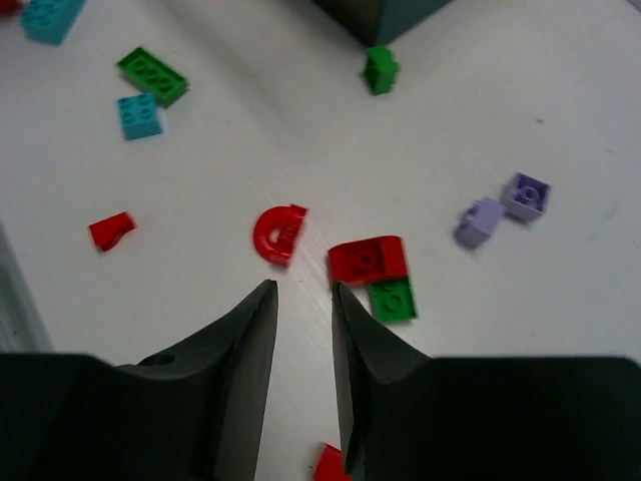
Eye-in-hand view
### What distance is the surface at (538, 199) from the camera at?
34.5 centimetres

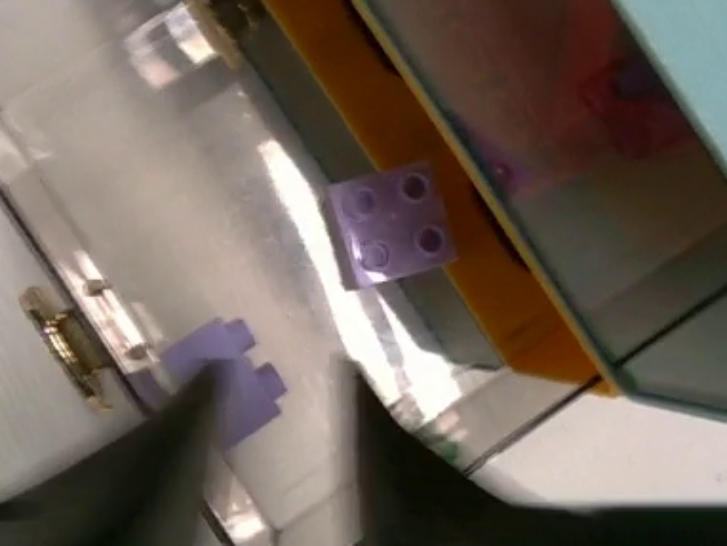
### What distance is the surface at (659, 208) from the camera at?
11.8 centimetres

